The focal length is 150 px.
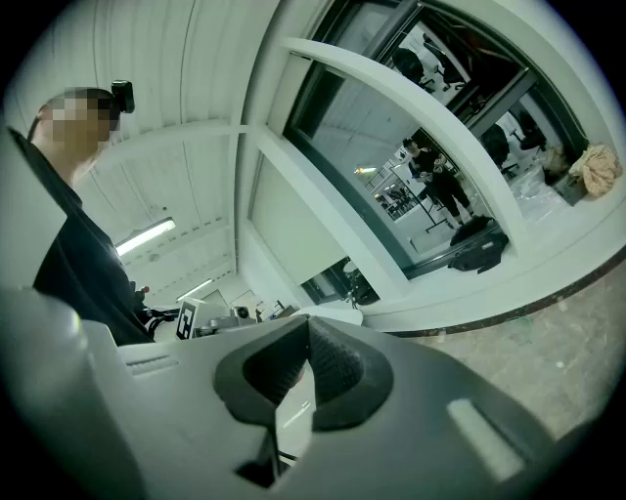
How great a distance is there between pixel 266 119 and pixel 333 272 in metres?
1.836

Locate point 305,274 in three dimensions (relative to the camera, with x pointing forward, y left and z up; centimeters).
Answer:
(201.6, 9.0, -40.4)

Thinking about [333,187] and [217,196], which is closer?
[333,187]

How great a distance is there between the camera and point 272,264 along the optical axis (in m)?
2.298

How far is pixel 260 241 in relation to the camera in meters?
2.405

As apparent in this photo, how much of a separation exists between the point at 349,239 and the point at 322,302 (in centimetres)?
153.7

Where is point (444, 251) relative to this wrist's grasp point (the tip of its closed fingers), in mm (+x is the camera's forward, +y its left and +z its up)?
(761, -975, 11)

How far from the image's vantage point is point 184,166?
119.9 centimetres

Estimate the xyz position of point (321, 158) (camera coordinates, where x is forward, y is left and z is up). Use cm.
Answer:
(132.0, -9.0, 85.4)

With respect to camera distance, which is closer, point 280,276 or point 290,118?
point 290,118

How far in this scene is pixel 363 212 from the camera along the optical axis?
1284 millimetres

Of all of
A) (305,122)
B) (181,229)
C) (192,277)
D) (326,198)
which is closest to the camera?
(326,198)

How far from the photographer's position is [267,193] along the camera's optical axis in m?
1.801

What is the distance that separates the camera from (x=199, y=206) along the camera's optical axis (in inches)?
71.44

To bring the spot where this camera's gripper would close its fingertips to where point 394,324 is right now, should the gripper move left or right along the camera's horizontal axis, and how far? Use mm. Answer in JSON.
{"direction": "right", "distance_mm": 676}

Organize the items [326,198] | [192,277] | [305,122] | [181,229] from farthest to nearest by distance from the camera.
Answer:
[192,277] > [181,229] > [305,122] > [326,198]

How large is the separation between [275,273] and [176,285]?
9.493ft

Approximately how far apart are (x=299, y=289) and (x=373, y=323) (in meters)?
1.315

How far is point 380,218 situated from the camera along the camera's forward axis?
1.202 m

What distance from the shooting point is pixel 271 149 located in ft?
3.829

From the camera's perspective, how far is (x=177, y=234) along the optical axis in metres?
1.874

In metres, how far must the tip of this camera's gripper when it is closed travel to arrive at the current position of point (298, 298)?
2.264

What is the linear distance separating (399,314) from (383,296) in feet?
0.622

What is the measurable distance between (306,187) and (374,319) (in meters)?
1.253

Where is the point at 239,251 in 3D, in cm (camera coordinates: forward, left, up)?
(347.9, 182.8, -14.2)

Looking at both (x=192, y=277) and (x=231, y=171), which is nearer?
(x=231, y=171)

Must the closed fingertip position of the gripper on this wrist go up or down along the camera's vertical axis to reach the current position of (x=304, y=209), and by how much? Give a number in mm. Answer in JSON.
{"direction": "up", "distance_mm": 426}
